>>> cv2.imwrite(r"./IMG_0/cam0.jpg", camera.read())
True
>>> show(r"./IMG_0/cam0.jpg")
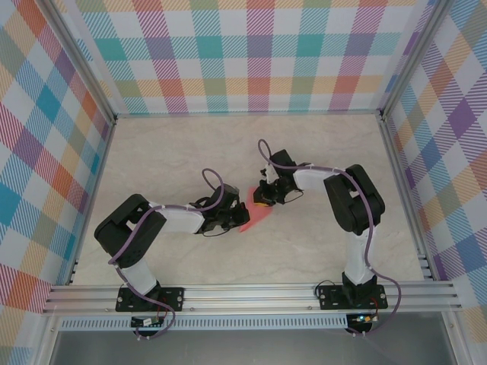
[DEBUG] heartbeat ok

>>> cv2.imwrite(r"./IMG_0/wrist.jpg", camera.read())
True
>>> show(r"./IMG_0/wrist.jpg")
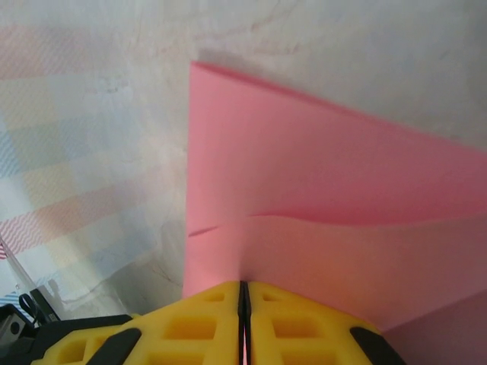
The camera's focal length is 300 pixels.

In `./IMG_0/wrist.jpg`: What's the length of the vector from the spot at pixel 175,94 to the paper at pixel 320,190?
1.9 inches.

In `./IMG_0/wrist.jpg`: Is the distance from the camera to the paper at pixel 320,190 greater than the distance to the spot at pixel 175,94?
No.

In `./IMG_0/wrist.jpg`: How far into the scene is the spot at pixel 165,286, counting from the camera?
5.3 inches.

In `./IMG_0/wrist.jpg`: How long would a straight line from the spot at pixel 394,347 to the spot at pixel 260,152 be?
2.1 inches.

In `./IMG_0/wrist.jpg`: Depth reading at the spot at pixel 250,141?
2.9 inches.

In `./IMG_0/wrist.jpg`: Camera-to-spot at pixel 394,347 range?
2.6 inches.

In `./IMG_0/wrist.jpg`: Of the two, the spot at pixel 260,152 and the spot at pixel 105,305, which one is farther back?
The spot at pixel 105,305.

